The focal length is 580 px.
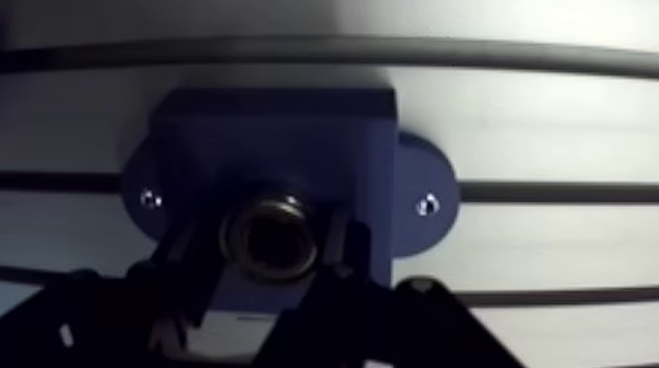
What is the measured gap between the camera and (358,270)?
0.475 feet

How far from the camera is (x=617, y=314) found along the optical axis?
22.3 centimetres

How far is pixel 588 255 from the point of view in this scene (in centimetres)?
20.8

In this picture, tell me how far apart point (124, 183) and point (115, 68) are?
0.040 m

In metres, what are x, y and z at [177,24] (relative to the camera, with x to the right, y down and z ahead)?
(-0.050, -0.051, 0.177)

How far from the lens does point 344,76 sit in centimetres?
18.2

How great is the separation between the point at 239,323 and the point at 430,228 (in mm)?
95

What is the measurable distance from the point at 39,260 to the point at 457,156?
0.594ft

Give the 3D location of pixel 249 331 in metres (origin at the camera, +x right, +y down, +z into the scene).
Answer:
(-0.034, 0.062, 0.239)

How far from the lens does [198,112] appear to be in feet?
0.557

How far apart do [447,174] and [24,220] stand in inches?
6.85

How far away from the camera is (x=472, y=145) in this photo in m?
0.190

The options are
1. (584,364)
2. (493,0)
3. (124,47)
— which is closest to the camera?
(493,0)

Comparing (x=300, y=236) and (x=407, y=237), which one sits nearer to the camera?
(x=300, y=236)

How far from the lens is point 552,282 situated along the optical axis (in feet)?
0.707

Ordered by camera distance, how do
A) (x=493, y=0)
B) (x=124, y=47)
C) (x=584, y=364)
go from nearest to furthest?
1. (x=493, y=0)
2. (x=124, y=47)
3. (x=584, y=364)

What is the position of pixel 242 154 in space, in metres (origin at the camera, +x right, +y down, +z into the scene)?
(-0.026, -0.009, 0.171)

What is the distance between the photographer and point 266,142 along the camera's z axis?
0.169 metres

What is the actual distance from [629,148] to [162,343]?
0.538 feet

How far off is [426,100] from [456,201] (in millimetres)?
35

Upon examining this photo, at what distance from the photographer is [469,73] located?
17.8 centimetres

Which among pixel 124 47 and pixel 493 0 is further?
pixel 124 47
